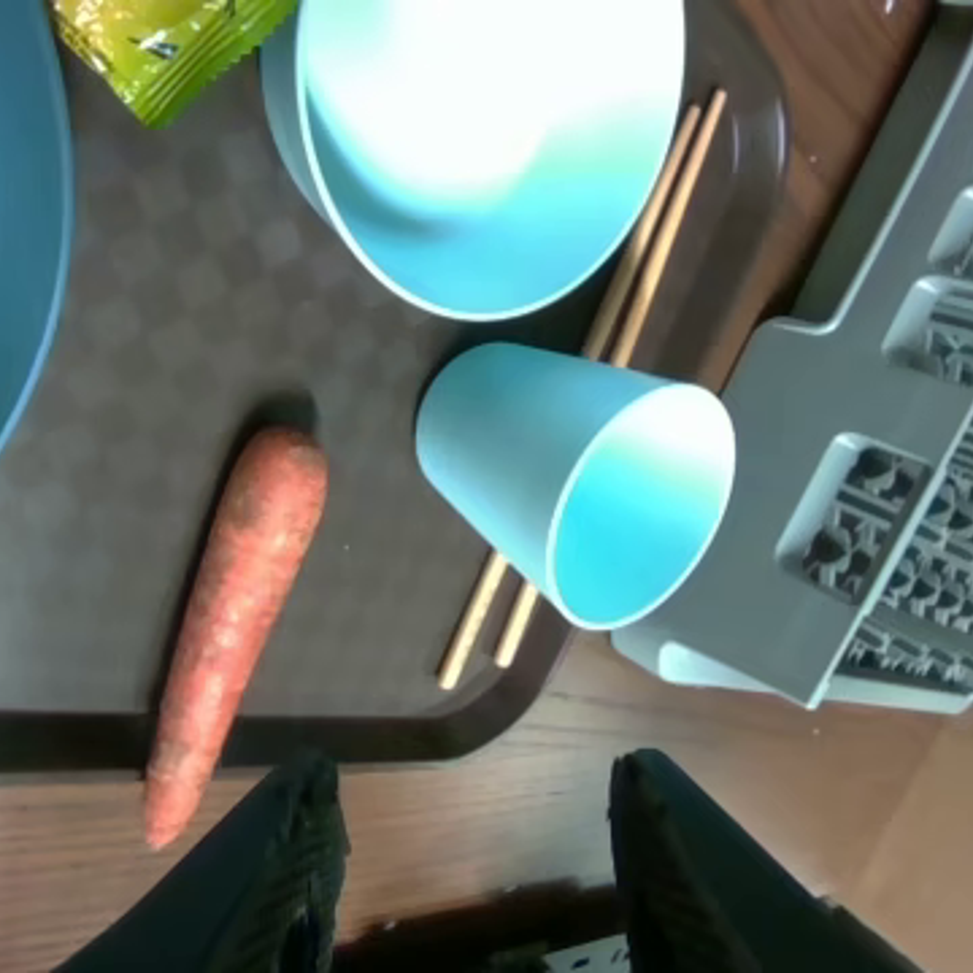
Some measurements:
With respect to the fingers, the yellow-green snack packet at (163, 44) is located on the left.
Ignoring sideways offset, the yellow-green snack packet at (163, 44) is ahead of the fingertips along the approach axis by 5 inches.
